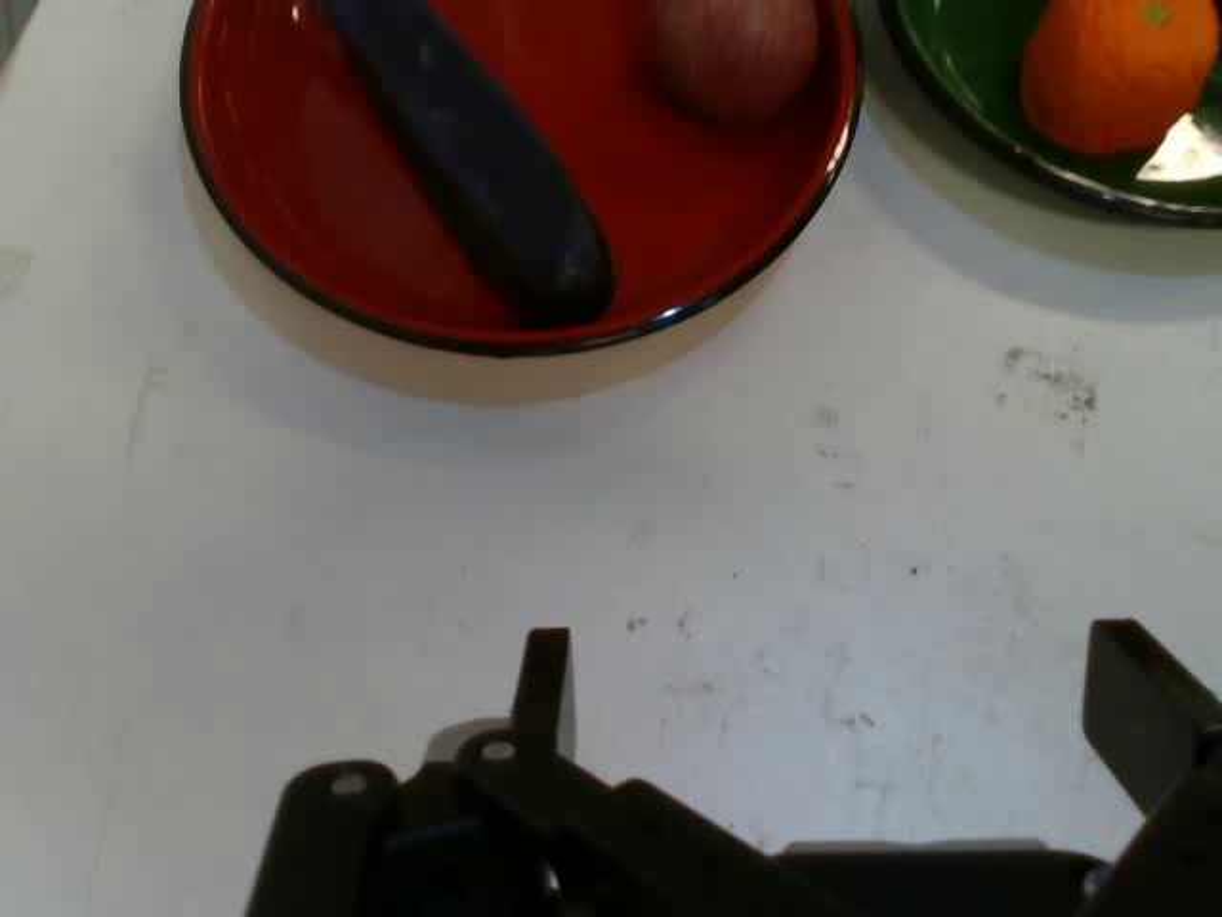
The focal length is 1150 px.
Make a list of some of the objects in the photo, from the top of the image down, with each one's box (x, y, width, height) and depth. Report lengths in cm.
1. red plate: [181, 0, 682, 355], 44.3 cm
2. green plate: [880, 0, 342, 225], 46.6 cm
3. orange fruit: [1022, 0, 198, 155], 41.6 cm

